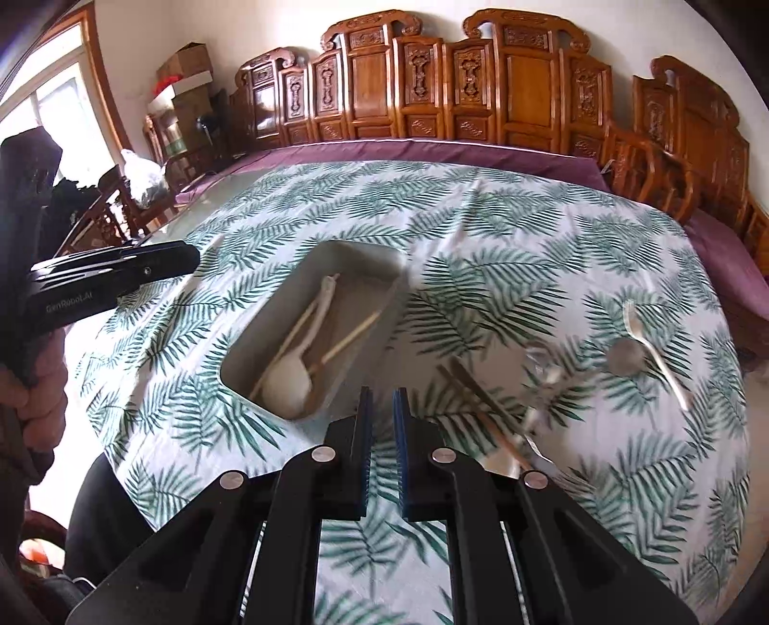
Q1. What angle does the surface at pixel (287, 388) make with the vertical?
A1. 71°

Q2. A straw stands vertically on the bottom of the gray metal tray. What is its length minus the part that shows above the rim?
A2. 5.1 centimeters

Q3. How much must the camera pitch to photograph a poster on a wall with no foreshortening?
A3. 47°

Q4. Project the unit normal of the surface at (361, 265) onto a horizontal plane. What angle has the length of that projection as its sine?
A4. 79°

